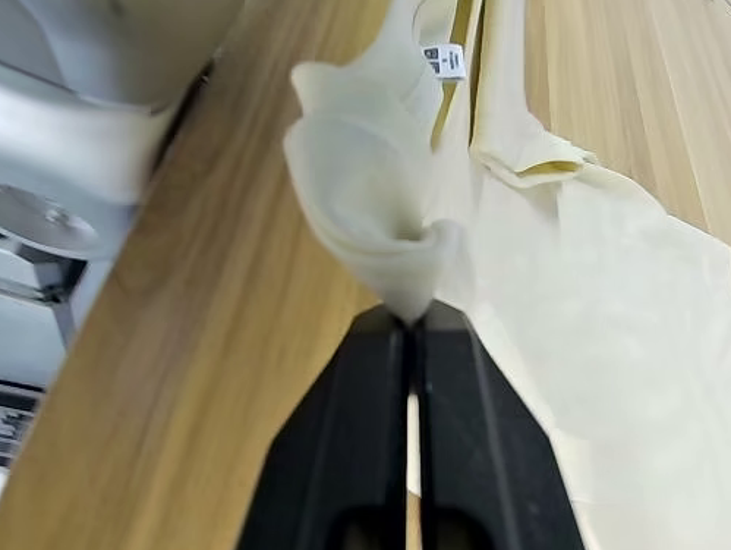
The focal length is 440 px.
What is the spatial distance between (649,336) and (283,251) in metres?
0.235

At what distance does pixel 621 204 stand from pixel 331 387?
11.65 inches

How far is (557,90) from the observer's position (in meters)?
0.335

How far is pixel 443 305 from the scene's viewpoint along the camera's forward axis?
78mm

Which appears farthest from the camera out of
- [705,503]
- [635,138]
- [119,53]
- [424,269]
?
[635,138]

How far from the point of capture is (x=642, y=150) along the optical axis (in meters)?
0.358

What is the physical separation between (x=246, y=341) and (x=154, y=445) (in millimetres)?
46

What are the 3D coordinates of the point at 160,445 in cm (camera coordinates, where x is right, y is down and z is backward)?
(-6.9, 5.7, -15.0)

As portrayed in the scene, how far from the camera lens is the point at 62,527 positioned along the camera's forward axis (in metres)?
0.133

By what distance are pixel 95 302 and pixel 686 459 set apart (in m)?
0.308

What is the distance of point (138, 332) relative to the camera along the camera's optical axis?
159 millimetres

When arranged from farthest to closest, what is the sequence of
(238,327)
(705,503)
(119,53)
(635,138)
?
(635,138), (705,503), (238,327), (119,53)

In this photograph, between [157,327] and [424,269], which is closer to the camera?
[424,269]

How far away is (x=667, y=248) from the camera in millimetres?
308

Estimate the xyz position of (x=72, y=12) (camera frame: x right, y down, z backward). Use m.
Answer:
(-0.068, -0.061, -0.104)

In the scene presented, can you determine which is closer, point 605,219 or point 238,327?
point 238,327

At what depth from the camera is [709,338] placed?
0.303m

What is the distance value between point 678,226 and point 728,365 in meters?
0.103

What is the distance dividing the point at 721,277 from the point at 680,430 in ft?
0.463

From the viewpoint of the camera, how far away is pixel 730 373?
0.997ft

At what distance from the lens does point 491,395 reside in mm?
65

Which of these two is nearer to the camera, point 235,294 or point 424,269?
point 424,269

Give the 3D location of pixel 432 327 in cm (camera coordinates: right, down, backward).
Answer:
(1.1, 0.9, -7.4)
